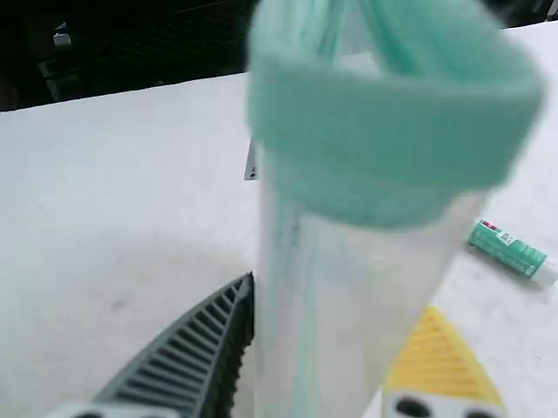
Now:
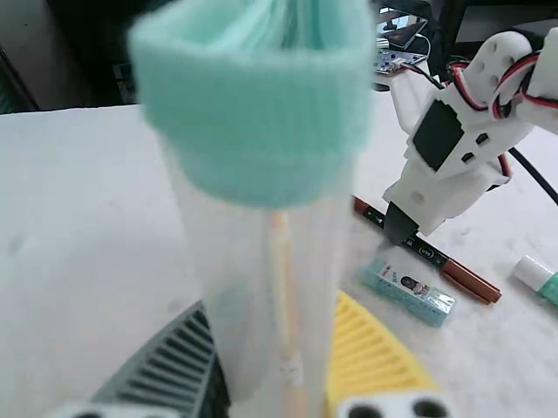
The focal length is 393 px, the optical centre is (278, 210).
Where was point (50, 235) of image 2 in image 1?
out of view
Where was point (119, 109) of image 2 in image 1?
[39, 109]
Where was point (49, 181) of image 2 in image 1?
out of view
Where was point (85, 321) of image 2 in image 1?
[27, 333]
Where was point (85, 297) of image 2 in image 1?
[24, 309]
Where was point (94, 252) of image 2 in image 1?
[28, 262]
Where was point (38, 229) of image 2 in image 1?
out of view
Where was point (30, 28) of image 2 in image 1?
out of view
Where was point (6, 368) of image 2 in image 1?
out of view
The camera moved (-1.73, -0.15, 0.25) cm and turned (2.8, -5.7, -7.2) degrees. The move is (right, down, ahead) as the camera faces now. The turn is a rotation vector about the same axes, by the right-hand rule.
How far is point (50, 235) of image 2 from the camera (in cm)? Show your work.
In image 1: out of view, so can't triangulate
Depth by eye ≈ 30.7 cm
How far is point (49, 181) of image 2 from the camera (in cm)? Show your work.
In image 1: out of view, so can't triangulate
Depth by eye ≈ 35.0 cm
